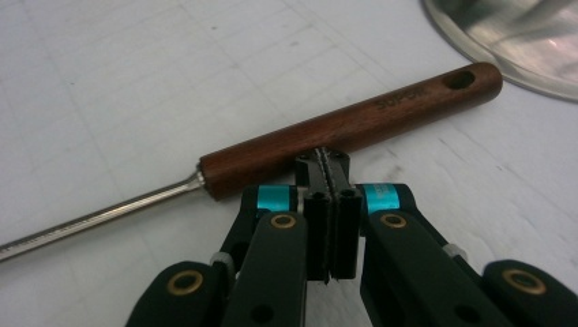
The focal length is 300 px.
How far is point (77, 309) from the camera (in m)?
0.093
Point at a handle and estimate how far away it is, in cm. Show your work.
Location: (394, 112)
Edges: (204, 180), (500, 77)
Size in the image = √((500 - 204)² + (180 - 77)²) = 313 px
Physical size ≈ 12.6 cm
Distance from the camera = focal length × physical size / size in the image = 300 × 12.6 / 313 = 12.1 cm
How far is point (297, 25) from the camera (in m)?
0.157
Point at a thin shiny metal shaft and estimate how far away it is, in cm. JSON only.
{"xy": [29, 243], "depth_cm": 10.1}
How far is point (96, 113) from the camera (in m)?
0.130
